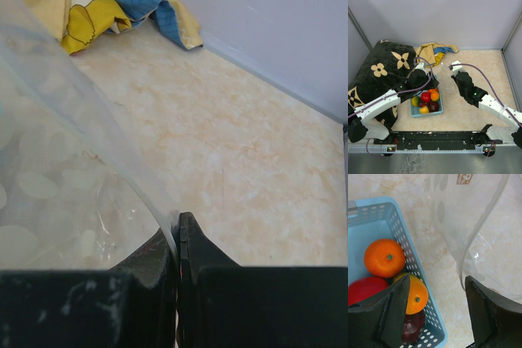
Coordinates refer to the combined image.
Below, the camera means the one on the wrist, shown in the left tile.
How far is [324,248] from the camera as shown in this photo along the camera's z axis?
472mm

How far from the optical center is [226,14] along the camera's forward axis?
1.677 ft

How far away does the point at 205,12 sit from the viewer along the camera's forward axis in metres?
0.518

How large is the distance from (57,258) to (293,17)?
0.528 meters

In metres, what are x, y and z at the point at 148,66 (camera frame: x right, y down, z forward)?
(-0.041, -0.176, 0.468)

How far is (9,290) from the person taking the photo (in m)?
0.033

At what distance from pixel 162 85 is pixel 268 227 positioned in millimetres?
284

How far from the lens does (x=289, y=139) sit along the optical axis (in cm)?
53.5

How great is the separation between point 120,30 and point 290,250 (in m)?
0.433

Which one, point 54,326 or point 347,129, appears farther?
point 347,129

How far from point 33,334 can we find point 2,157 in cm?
35.7

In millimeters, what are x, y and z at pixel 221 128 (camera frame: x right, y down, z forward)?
(81, -77, 479)

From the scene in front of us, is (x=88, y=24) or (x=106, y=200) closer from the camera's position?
(x=106, y=200)

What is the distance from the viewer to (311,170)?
1.730 ft

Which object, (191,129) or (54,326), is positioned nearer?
(54,326)

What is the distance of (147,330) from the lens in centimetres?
4.3

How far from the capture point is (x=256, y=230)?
0.432 meters
